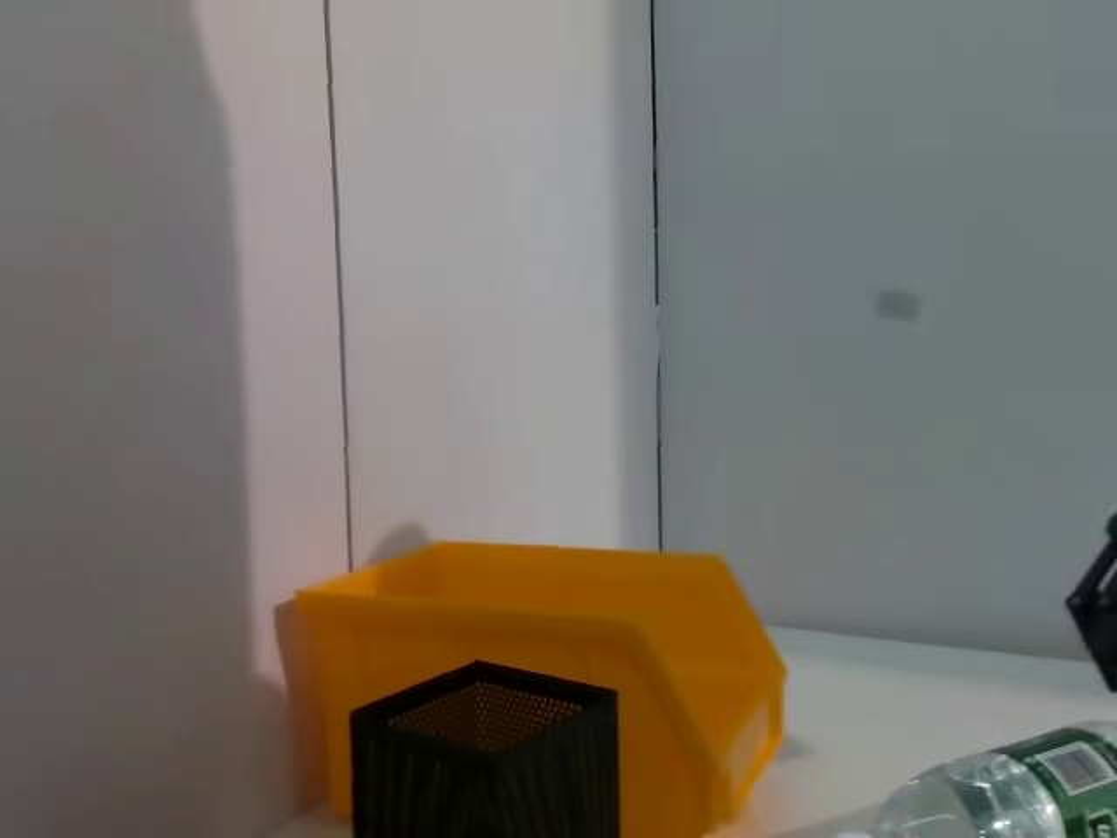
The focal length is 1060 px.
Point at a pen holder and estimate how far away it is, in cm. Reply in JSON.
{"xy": [491, 753], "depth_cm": 34.5}
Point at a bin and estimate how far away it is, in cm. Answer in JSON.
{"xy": [559, 648], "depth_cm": 47.4}
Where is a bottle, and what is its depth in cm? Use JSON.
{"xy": [995, 795], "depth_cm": 43.6}
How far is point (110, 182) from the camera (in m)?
0.453
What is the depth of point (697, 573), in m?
0.577
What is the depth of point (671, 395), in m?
0.920
